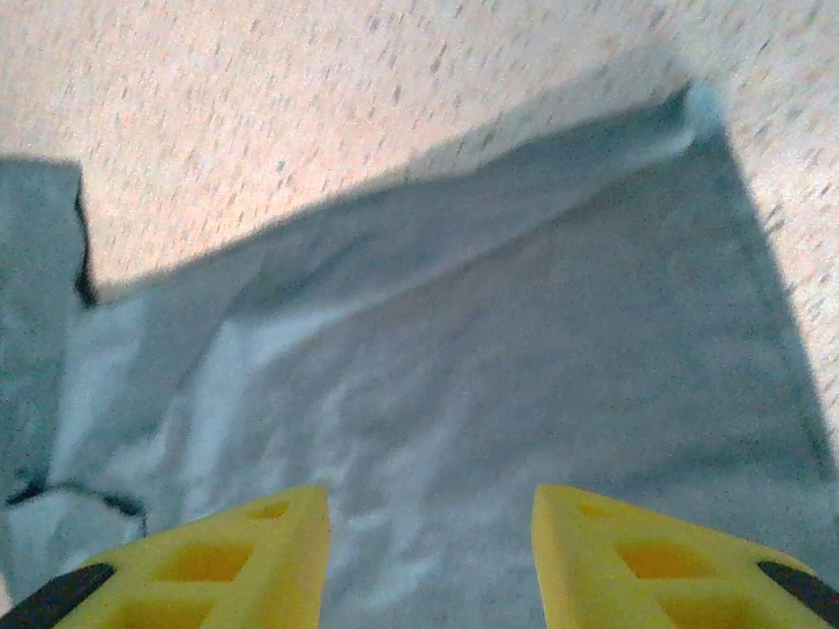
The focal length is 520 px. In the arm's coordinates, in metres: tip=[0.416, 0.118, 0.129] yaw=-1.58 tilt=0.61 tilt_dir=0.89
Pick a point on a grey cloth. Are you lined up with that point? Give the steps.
Grey cloth: at (564, 313)
Where the gripper would land, going straight down: (575, 383)
Gap right in the image ~ -0.005 m
Gap up in the image ~ 0.026 m
Image right, in the arm's axes = (cos(yaw), sin(yaw)) = (cos(-1.58), sin(-1.58)) = (-0.009, -1.000)
Image up, in the arm's axes = (-sin(yaw), cos(yaw)) = (1.000, -0.009)
Move = gap right * image right + gap up * image up = -0.005 * (-0.009, -1.000) + 0.026 * (1.000, -0.009) = (0.026, 0.005) m
Target = tip + move = (0.416, 0.118) + (0.026, 0.005) = (0.442, 0.123) m
Length of the move = sqrt(0.026**2 + 0.005**2) = 0.026 m
Lined up (within 0.02 m)? 0.026 >= 0.02, so no
